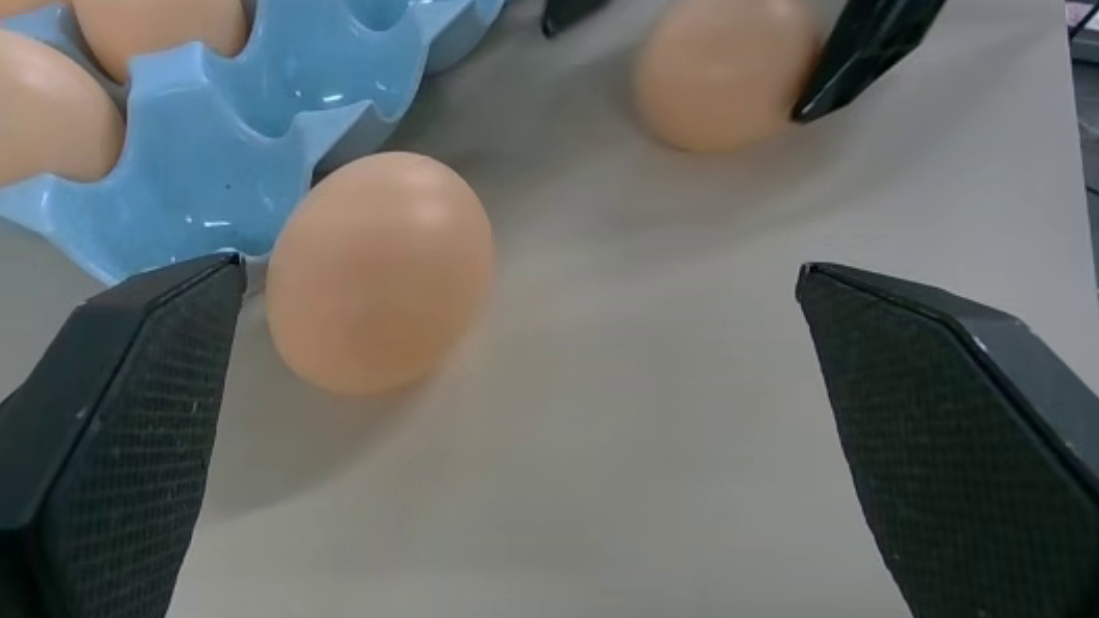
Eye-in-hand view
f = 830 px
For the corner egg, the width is 40 mm.
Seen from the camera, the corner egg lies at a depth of 146 mm.
